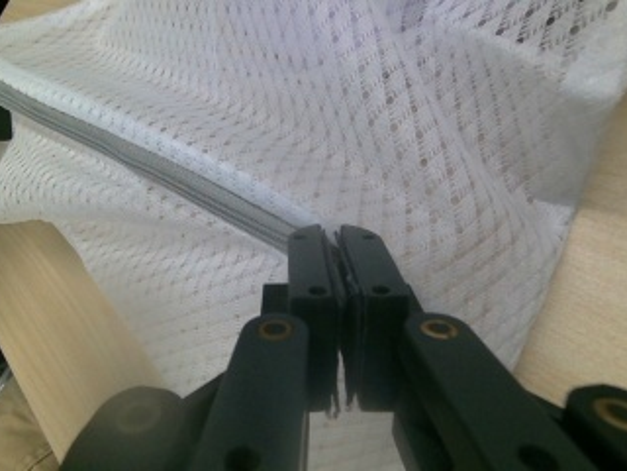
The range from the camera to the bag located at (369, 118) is 15.3 centimetres.
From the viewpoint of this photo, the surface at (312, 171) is 14.8 centimetres away.
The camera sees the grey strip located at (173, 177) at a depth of 15.1 centimetres.
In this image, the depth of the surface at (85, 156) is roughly 17.8 centimetres.
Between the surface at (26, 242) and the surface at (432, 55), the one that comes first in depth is the surface at (432, 55).
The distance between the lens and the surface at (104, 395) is 20.6 centimetres.
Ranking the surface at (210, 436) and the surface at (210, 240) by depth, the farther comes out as the surface at (210, 240).
